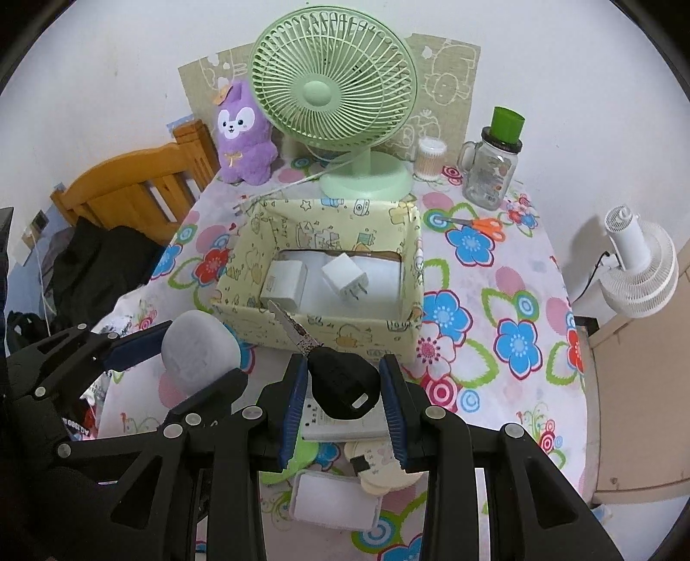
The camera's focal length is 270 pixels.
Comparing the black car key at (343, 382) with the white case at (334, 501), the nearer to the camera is the black car key.
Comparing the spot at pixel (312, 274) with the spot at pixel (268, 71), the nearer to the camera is the spot at pixel (268, 71).
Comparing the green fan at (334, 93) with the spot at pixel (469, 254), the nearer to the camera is the green fan at (334, 93).
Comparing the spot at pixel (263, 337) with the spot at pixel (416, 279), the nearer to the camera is the spot at pixel (416, 279).
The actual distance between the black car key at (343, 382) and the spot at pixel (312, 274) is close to 25 cm.
